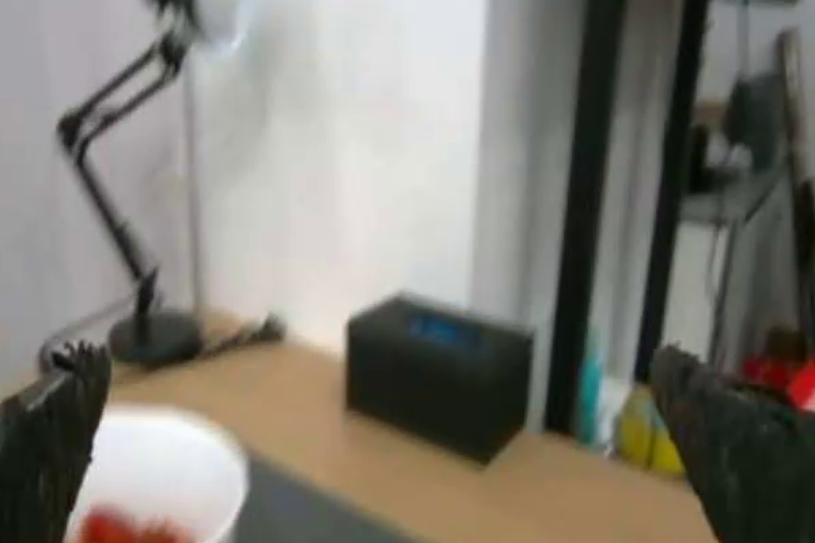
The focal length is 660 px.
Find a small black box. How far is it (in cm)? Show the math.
Location: (438, 372)
Edge pixels: (347, 349), (526, 404)
Span in pixels = √((526 - 347)² + (404 - 349)²) = 187 px
True span ≈ 22.4 cm
Depth = focal length · true span / span in pixels = 660 · 22.4 / 187 = 79.1 cm
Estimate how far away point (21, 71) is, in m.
1.127
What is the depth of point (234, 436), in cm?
80.6
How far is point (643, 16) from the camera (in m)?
1.045
